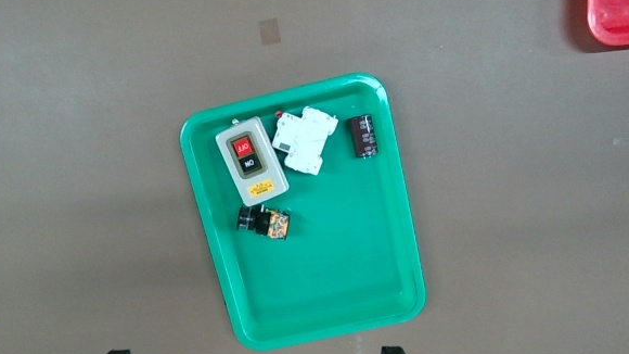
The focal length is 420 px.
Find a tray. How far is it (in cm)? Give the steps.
Location: (343, 274)
Edges: (277, 93), (335, 334)
Apparent size = √((335 − 277)² + (334 − 93)²) = 248 px
Real size ≈ 33.0 cm
Depth = focal length × real size ÷ apparent size = 420 × 33.0 ÷ 248 = 55.9 cm
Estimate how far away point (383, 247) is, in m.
0.57
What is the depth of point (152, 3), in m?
0.52
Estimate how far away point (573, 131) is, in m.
0.54
